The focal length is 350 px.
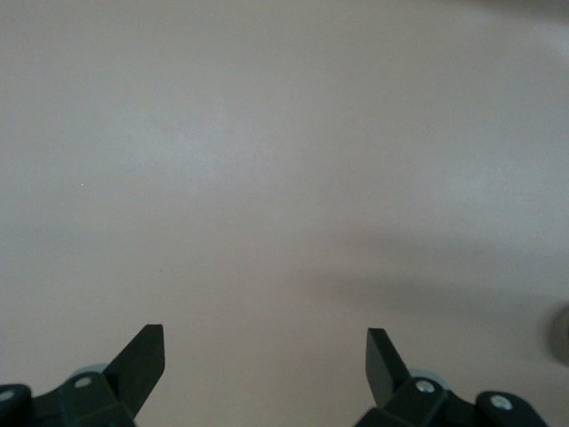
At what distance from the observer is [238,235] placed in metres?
0.605

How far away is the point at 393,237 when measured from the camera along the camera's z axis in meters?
0.594

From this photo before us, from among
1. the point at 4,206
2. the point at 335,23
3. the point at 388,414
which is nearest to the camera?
the point at 388,414

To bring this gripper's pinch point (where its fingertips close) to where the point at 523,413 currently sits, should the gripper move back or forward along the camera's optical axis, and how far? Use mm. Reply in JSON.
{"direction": "back", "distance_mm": 72}

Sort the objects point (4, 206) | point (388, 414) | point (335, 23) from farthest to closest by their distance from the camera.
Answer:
1. point (4, 206)
2. point (335, 23)
3. point (388, 414)

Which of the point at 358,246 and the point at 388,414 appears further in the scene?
the point at 358,246

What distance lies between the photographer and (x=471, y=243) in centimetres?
59.0

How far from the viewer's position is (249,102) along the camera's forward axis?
588 mm

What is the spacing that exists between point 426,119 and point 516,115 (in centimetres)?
15.1

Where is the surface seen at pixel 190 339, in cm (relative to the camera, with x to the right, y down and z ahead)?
(-17.5, 22.1, 62.1)

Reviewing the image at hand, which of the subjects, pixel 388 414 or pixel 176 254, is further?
pixel 176 254

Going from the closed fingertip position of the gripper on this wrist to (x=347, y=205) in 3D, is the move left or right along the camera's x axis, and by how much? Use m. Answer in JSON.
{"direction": "right", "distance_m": 0.113}

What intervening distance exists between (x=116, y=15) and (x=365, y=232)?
56.8 cm

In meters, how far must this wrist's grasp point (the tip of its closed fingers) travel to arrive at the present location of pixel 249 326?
0.473

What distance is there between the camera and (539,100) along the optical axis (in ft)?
1.867

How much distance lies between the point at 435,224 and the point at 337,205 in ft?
0.562

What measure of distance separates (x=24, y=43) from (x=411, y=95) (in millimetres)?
673

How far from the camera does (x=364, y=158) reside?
23.12 inches

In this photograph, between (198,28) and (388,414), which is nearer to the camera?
(388,414)

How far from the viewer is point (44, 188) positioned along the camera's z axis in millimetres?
613

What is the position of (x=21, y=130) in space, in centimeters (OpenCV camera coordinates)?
(-47.2, -15.5, 60.7)

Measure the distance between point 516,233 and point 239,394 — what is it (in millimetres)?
565

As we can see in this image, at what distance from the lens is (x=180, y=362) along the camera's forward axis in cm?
62.5

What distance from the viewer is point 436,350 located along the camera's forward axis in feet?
1.980

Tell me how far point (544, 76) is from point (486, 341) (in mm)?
457

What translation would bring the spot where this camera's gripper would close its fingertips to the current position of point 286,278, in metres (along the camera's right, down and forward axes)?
(0.009, 0.046, 0.442)

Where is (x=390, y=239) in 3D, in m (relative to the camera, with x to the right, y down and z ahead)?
(0.179, 0.039, 0.595)
